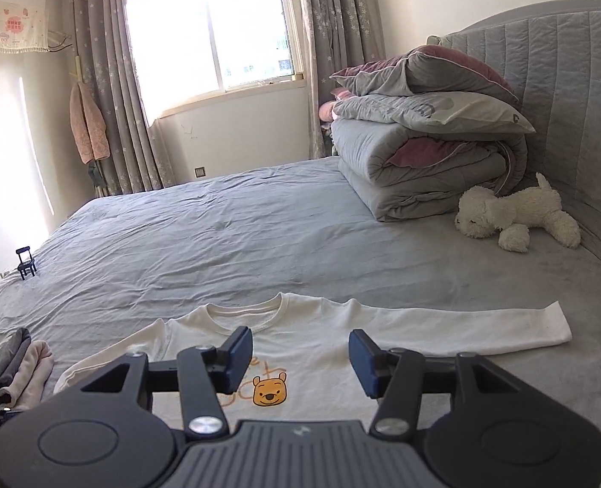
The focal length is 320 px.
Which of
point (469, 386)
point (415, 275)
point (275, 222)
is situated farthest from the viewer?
point (275, 222)

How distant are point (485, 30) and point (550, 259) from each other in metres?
0.98

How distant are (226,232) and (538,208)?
0.86 metres

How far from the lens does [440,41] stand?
124.9 centimetres

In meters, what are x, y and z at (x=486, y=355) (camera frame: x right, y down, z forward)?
(0.273, 0.161, 0.387)

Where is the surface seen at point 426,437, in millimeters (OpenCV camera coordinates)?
(24, 37, 50)

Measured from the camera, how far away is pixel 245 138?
2532 mm

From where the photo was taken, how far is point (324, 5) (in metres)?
1.95

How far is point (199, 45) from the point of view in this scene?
223.1 centimetres

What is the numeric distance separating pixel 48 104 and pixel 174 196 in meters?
1.76

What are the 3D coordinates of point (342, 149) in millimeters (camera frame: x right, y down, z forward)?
(149, -332, 1080)

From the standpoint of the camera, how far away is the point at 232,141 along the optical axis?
8.325 ft

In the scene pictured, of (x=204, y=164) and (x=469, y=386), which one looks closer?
(x=469, y=386)

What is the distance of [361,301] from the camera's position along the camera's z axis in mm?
554

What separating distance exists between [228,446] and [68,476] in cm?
3.2

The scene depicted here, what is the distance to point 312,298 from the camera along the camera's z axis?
557 millimetres

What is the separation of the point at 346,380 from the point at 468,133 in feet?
2.35

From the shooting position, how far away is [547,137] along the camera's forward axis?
0.68 meters

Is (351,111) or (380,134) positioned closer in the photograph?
(380,134)

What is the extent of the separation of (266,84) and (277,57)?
0.30 m

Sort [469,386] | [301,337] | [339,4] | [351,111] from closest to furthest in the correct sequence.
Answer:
[469,386], [301,337], [351,111], [339,4]

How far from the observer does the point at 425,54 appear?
2.157 ft

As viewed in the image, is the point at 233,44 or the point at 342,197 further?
the point at 233,44
